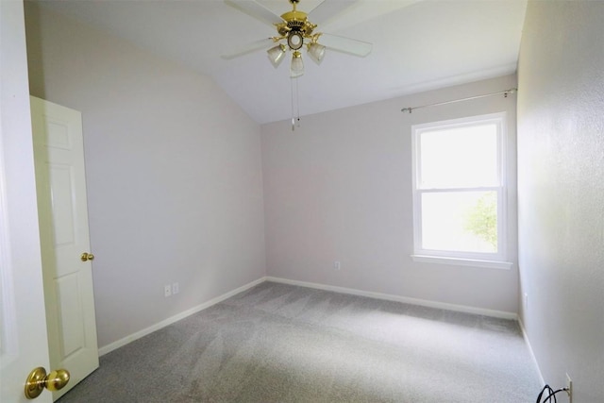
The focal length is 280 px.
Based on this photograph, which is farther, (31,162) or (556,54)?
(556,54)

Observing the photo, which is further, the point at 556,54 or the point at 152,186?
the point at 152,186

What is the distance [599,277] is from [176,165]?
134 inches

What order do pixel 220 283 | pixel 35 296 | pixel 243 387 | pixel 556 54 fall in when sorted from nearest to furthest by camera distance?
pixel 35 296 < pixel 556 54 < pixel 243 387 < pixel 220 283

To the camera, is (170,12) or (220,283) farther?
(220,283)

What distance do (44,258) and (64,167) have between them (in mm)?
678

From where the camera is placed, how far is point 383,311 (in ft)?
10.6

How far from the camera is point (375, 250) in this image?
3.66 m

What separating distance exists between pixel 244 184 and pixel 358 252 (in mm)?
1934

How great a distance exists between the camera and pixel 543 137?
1705 mm

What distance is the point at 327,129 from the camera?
3930mm

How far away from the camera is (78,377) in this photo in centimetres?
211

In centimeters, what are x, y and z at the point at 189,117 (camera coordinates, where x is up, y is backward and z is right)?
(101, -332, -136)

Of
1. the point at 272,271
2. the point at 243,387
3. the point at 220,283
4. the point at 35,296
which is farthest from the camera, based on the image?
the point at 272,271

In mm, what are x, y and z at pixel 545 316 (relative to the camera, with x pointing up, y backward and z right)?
(-747, -1786, 1576)

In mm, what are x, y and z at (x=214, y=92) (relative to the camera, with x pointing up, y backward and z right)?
(1452, -3654, -1158)

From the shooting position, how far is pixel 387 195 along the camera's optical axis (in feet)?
11.6

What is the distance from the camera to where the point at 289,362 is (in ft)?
7.53

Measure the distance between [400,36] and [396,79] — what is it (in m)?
0.59

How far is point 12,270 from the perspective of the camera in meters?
0.64

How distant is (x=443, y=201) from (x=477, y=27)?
1.77 metres

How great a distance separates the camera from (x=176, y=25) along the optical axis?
249 centimetres

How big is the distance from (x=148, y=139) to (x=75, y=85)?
0.72m
